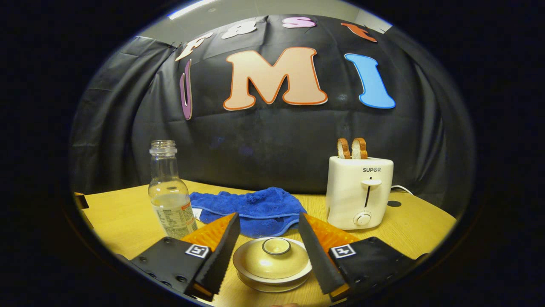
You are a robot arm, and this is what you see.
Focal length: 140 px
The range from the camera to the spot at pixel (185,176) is 62 centimetres.
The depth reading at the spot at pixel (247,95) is 45 centimetres.
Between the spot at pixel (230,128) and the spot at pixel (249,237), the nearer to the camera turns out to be the spot at pixel (249,237).
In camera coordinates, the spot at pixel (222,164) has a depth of 54 centimetres.
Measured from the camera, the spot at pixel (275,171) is 50 centimetres away.
